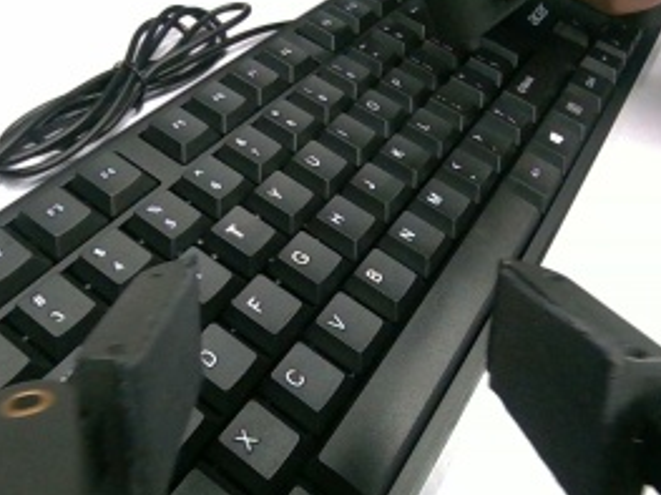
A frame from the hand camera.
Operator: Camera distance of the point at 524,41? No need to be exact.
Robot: 0.25 m
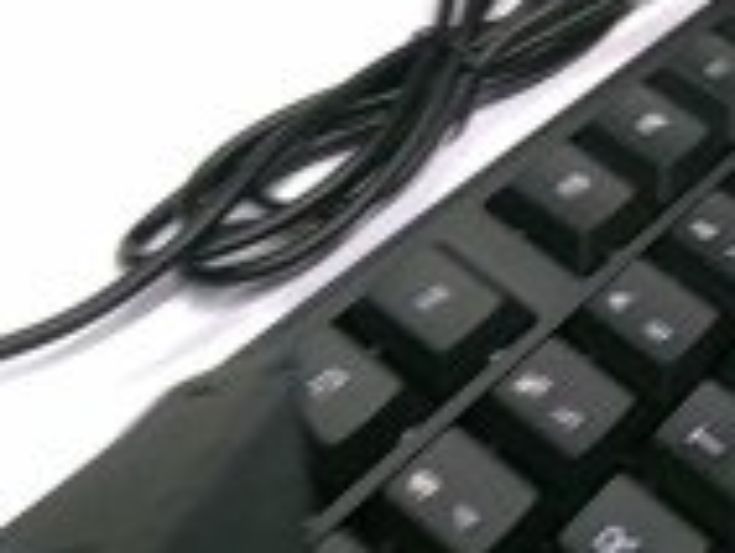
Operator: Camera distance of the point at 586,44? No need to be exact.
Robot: 0.21 m
